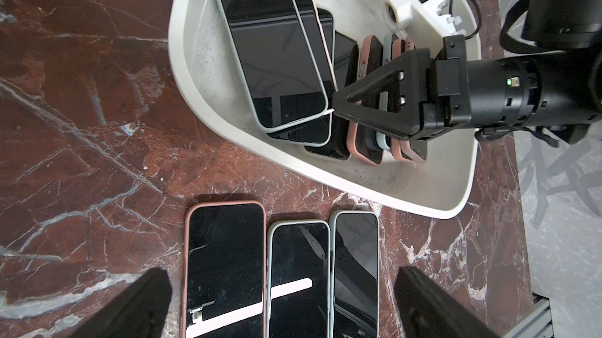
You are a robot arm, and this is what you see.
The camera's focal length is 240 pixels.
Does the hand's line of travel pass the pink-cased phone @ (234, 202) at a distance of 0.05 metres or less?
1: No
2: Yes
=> 1
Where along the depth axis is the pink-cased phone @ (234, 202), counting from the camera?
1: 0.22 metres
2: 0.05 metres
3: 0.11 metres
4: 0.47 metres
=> 1
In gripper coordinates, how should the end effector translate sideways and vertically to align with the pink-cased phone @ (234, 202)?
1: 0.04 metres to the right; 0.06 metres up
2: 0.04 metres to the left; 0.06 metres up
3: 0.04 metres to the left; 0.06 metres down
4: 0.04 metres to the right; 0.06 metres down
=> 3
